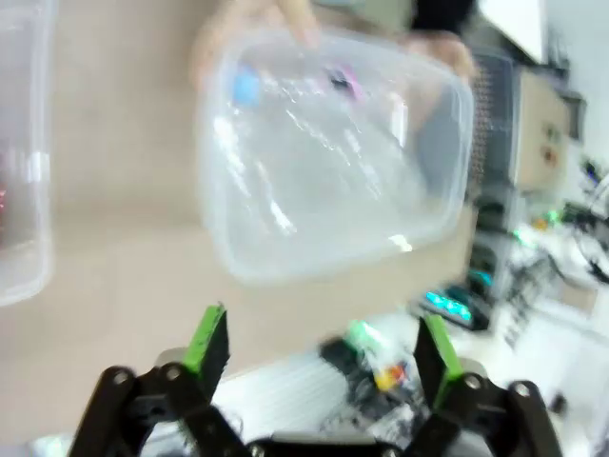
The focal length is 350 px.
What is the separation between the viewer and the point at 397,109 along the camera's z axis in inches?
23.18

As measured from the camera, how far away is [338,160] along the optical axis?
0.54m

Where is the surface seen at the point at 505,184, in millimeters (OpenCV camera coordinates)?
(932, -228, 1400)

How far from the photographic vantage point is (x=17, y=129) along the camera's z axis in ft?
0.90

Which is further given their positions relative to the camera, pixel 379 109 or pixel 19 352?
pixel 379 109

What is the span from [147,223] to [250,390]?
0.54 m

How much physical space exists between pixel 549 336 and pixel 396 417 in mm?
1874

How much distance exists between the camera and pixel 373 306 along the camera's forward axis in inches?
28.11

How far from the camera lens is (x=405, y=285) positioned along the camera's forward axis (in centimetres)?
76.9

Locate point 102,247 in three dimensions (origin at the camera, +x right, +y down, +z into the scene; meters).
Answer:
(-0.246, 0.016, 0.371)

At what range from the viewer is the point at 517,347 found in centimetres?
204.4

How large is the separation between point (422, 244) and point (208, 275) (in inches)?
19.99

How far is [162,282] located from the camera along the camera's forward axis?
430 millimetres

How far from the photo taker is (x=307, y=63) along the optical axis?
45.8 centimetres

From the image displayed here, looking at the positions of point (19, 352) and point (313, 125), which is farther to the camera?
point (313, 125)

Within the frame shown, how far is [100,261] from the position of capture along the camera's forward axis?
1.222 ft

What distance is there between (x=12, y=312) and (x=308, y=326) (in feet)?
1.59

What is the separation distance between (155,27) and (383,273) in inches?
23.67

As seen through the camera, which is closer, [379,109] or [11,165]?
[11,165]

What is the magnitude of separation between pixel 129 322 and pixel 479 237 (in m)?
1.70

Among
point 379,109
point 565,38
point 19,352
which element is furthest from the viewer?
point 565,38

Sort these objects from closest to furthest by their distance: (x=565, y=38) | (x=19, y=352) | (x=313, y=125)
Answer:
(x=19, y=352)
(x=313, y=125)
(x=565, y=38)

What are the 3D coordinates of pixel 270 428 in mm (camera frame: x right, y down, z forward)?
(-92, 536, 841)
